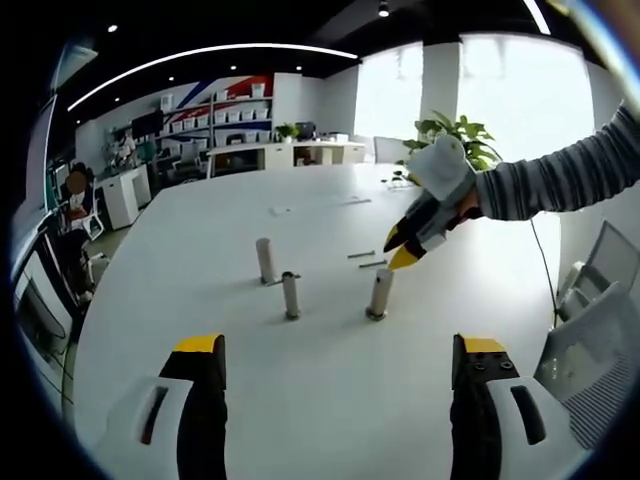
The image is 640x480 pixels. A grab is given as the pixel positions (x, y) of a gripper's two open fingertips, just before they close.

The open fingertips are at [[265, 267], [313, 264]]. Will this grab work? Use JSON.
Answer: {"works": false, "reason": "finger_hits_object"}

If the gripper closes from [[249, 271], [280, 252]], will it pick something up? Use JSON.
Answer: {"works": true}

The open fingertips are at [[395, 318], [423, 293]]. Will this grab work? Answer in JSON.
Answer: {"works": false, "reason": "misses"}

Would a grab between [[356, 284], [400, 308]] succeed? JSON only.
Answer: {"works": true}

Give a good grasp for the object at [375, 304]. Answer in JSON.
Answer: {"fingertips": [[355, 290], [404, 297]]}

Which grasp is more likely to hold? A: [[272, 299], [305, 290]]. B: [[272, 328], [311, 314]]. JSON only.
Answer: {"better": "A", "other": "misses"}

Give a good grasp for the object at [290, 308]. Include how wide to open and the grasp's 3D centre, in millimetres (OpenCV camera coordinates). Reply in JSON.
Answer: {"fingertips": [[280, 291], [300, 301]], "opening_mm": 27, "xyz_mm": [-49, 57, 229]}

